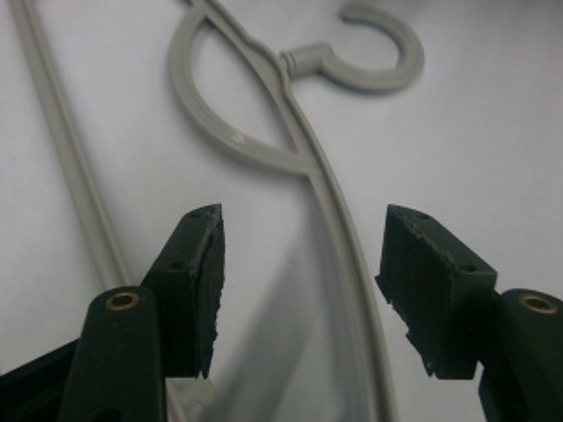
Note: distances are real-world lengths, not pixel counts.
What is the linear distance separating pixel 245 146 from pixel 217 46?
0.07 m

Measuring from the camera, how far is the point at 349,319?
148 millimetres

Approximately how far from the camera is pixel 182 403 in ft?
0.38

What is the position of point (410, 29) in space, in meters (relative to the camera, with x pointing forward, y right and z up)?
(0.224, 0.075, 0.106)

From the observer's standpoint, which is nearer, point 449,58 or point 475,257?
point 475,257

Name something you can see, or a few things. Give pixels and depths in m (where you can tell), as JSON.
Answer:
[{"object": "white table", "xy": [532, 159], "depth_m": 0.189}, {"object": "grey hanger", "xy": [250, 146]}]

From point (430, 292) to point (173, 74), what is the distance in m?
0.17

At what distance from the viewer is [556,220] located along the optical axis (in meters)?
0.17

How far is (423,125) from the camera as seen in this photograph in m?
0.19

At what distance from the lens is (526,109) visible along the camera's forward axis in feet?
0.67

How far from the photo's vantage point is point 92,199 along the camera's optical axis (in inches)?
6.35

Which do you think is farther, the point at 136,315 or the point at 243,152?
the point at 243,152

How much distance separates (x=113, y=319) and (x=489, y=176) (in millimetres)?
178

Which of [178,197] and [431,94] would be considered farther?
[431,94]

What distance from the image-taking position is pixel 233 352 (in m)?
0.14

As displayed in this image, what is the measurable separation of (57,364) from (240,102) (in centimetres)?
15.3

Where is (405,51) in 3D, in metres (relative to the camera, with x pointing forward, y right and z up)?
(0.215, 0.069, 0.089)

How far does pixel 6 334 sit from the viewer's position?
0.442ft
